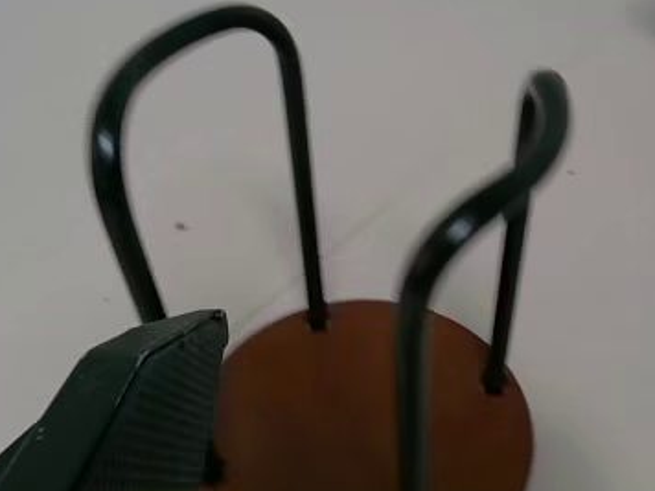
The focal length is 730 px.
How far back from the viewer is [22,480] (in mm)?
63

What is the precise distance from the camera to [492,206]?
110 millimetres

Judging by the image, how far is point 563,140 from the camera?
117mm

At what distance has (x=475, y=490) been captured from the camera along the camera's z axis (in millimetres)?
193

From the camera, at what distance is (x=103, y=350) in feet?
0.269

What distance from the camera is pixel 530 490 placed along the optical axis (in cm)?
20.4

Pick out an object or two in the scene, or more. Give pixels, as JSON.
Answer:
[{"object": "holder", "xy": [352, 460]}]
